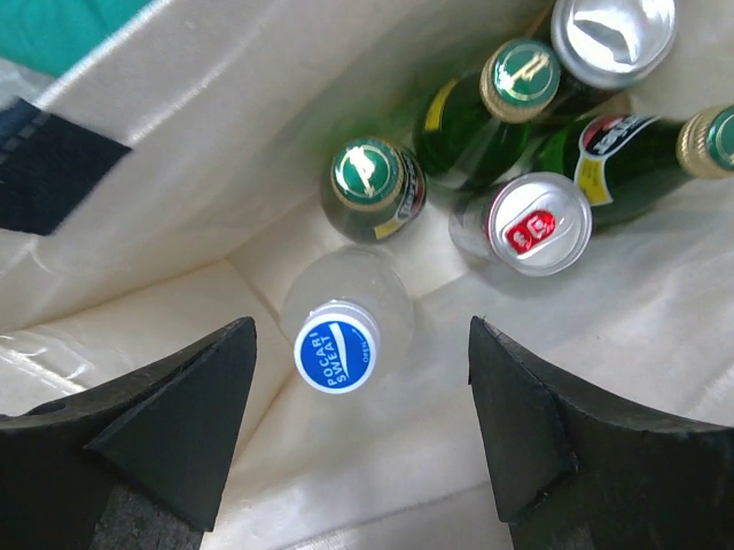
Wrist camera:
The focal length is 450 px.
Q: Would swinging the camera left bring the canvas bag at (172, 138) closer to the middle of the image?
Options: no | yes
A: yes
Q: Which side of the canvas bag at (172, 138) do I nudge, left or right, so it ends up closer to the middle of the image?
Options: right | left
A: left
